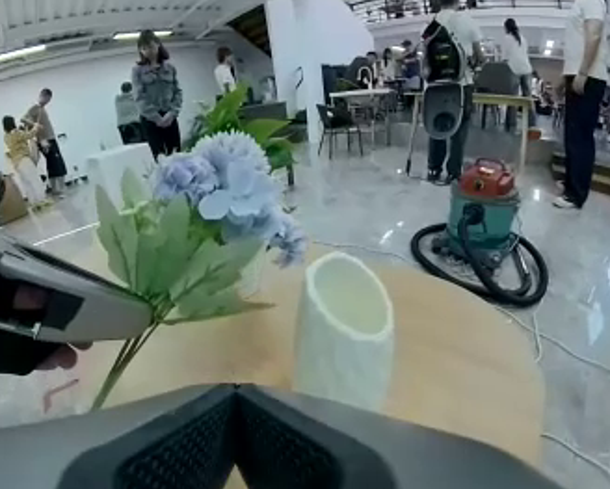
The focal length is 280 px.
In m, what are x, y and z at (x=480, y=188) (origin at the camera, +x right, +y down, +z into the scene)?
(0.760, -0.234, 1.158)

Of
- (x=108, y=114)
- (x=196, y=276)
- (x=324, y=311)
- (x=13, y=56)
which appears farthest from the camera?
(x=108, y=114)

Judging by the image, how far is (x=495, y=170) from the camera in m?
1.167

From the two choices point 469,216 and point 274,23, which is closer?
point 469,216

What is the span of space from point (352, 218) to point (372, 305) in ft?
5.675

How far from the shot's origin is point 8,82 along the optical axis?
2.792m

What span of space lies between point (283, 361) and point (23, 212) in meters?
4.771

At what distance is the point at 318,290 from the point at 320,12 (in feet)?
18.505

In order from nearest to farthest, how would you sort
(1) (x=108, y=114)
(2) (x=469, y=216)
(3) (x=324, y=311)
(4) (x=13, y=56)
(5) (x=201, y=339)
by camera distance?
(3) (x=324, y=311) → (5) (x=201, y=339) → (2) (x=469, y=216) → (4) (x=13, y=56) → (1) (x=108, y=114)

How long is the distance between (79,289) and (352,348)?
0.145 meters

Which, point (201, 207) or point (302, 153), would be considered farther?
point (302, 153)

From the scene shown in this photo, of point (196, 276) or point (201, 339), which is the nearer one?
point (196, 276)

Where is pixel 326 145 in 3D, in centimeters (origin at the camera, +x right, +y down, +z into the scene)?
(34.8, -146.3, 413.9)

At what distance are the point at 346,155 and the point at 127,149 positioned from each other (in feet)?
8.661

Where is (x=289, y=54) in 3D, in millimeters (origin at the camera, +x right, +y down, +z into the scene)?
(-154, -3442, 4595)

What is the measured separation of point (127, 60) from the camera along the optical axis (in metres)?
4.259

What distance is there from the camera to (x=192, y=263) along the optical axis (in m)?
0.172

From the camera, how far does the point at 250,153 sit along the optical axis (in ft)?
0.631

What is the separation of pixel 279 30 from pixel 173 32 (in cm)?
210.4

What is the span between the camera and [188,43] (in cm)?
462.1

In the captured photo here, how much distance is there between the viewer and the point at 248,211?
0.579 ft

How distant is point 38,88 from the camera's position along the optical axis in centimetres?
321.9

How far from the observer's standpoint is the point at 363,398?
0.168 m
